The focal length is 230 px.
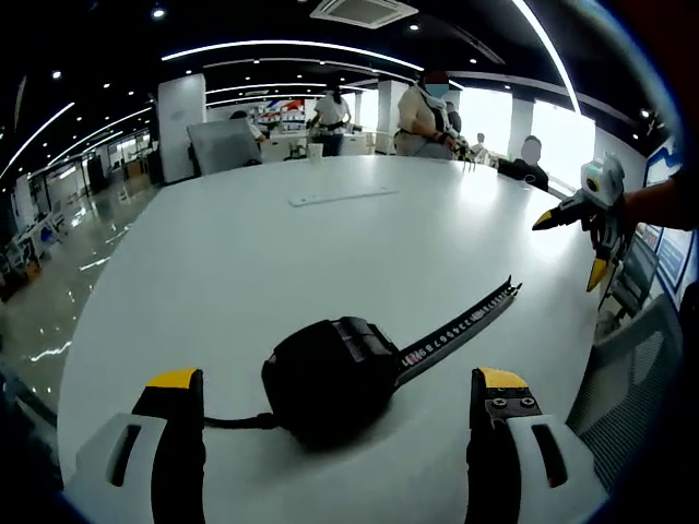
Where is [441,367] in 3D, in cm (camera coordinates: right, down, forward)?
(9.2, 9.6, 19.3)

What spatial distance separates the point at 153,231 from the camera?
0.402m

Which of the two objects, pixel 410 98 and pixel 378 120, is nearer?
pixel 410 98

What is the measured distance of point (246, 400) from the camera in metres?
0.157

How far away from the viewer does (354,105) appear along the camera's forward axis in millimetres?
5153

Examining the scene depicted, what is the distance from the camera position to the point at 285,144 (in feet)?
8.605

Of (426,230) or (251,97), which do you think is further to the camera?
(251,97)

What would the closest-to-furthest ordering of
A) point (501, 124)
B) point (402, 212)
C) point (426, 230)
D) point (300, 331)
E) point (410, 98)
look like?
1. point (300, 331)
2. point (426, 230)
3. point (402, 212)
4. point (410, 98)
5. point (501, 124)

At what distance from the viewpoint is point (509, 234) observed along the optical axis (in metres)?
0.456

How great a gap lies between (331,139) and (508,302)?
8.672ft

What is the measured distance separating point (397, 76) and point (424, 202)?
5.647 meters

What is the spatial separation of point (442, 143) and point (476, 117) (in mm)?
4206

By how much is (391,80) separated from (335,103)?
357.5 centimetres

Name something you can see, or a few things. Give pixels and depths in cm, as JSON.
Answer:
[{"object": "case", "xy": [329, 377], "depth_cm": 10.4}]

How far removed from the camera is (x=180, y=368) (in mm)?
167

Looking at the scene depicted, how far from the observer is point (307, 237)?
1.256 ft

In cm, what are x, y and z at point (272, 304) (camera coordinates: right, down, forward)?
(-8.3, 4.3, 25.3)

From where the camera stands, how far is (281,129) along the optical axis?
404.1 centimetres
